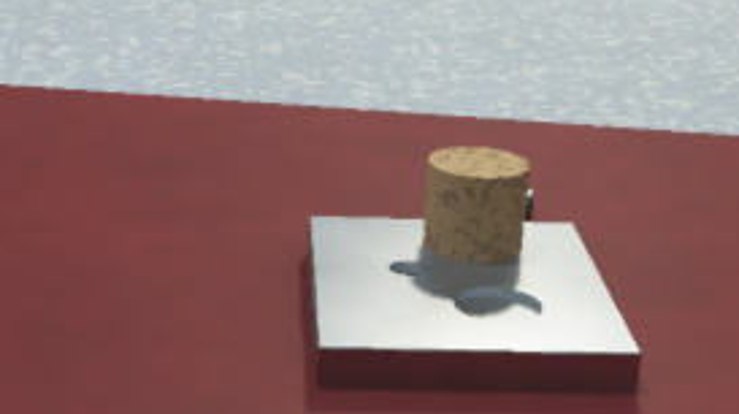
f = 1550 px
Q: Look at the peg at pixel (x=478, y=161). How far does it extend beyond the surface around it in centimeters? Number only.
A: 3.1
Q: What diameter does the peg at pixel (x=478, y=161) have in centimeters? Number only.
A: 3.6
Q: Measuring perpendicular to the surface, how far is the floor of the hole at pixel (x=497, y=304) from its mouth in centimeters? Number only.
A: 0.3
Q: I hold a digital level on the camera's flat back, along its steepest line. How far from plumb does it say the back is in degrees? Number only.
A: 19
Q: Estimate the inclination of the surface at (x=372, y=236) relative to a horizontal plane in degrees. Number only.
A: 0
